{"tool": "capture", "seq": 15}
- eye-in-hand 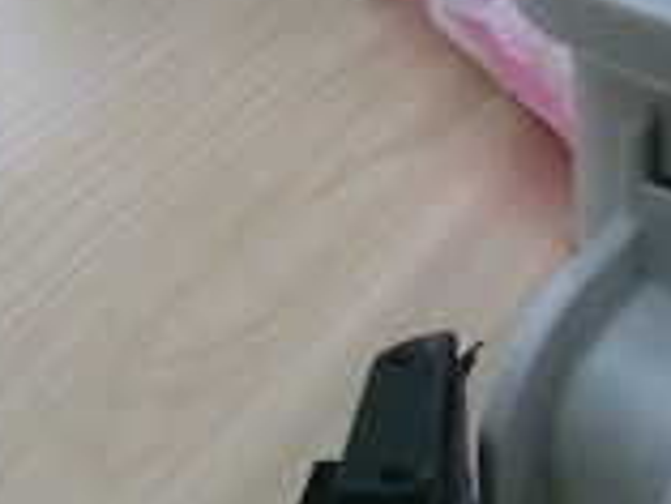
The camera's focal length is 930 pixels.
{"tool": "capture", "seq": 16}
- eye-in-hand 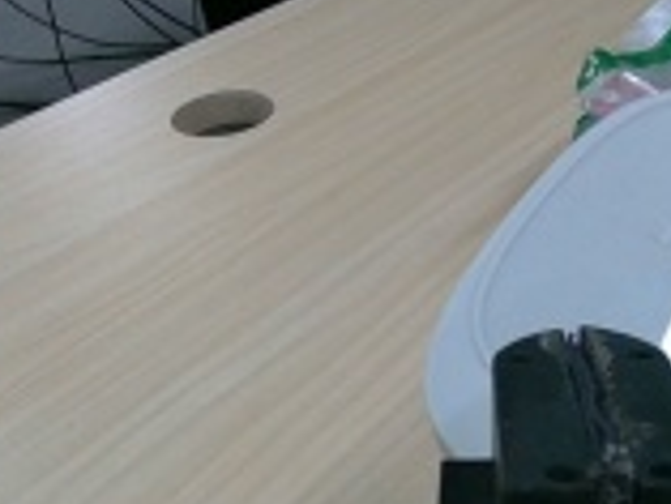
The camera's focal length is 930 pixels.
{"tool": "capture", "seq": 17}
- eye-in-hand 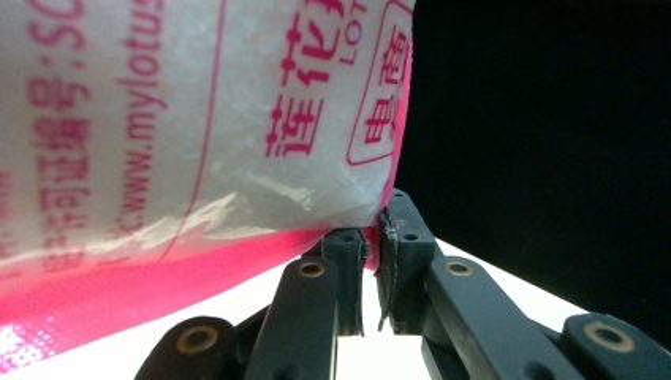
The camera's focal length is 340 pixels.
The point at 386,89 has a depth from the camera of 76 millimetres.
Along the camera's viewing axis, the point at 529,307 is 263 millimetres out.
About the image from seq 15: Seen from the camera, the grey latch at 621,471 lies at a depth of 75 millimetres.
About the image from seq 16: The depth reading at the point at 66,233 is 398 millimetres.
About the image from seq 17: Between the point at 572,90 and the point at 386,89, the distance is 283 millimetres.
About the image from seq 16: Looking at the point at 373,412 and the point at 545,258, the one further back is the point at 373,412.
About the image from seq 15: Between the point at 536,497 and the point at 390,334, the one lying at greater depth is the point at 390,334.
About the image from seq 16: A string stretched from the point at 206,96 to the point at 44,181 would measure 97 millimetres.
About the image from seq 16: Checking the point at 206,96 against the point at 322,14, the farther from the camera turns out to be the point at 322,14.
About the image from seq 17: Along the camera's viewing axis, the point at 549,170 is 309 millimetres out.
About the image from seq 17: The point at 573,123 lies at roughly 289 millimetres from the camera.
